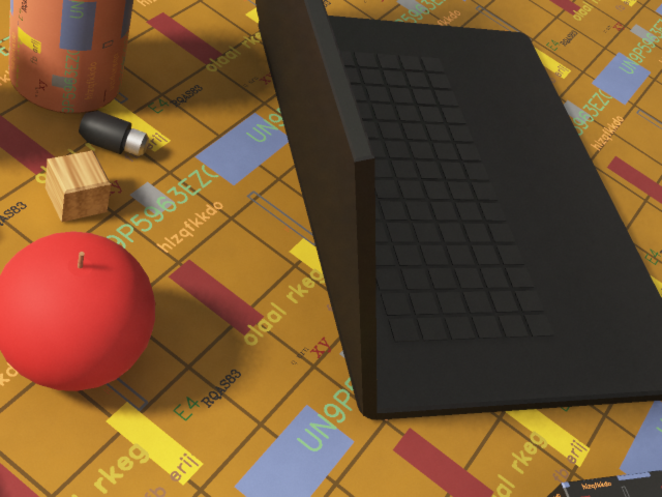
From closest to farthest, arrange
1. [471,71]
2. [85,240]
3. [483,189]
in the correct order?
1. [85,240]
2. [483,189]
3. [471,71]

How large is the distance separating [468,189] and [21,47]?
1.023 ft

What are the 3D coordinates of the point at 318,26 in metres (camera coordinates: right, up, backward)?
(-0.005, 0.094, -0.407)

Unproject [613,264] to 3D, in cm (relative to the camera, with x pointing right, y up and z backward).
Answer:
(19.8, -1.1, -66.8)

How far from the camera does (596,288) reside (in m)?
0.65

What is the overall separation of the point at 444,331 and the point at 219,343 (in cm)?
13.8

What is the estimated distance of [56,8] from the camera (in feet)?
1.85

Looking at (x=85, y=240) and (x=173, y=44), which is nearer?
(x=85, y=240)

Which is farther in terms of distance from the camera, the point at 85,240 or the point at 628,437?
the point at 628,437

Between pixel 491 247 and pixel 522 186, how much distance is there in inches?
2.89

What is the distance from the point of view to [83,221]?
0.58 metres

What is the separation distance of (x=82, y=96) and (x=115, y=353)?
0.22m

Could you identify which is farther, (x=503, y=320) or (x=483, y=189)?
(x=483, y=189)

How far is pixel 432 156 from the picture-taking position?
26.99 inches

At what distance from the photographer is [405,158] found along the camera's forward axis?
67.8 cm

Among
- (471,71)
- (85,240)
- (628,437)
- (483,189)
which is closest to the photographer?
(85,240)

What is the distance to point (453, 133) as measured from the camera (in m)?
0.71

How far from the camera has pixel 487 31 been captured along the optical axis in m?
0.81

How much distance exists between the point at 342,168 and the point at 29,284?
16.8 centimetres

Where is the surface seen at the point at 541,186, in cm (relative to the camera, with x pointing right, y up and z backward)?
(15.4, 4.5, -69.9)

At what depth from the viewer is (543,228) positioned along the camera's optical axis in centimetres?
67.2

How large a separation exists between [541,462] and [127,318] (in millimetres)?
258

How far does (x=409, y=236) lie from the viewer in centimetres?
62.9
